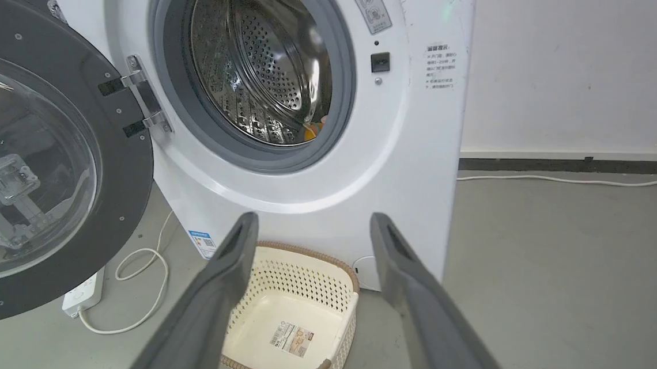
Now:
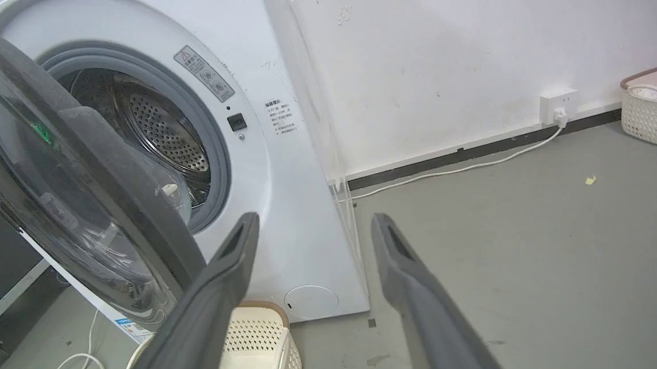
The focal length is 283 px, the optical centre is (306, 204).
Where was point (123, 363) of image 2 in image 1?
[185, 270]
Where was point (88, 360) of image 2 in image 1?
[155, 256]
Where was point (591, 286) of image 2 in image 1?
out of view
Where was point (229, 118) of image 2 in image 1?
[372, 56]
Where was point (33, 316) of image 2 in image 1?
hidden
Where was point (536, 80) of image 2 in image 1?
out of view
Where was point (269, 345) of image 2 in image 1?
[324, 300]
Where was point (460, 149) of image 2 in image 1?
[588, 158]
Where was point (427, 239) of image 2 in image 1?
[519, 247]
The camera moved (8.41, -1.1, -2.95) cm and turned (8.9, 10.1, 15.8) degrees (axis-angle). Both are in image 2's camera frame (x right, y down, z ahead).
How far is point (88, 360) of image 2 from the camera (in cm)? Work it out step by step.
Same point in image 1: (155, 256)
Lens distortion: too large to triangulate
Estimated depth ≈ 79.6 cm
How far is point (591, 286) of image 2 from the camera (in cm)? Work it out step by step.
Same point in image 1: out of view, so can't triangulate
Estimated depth ≈ 51.3 cm
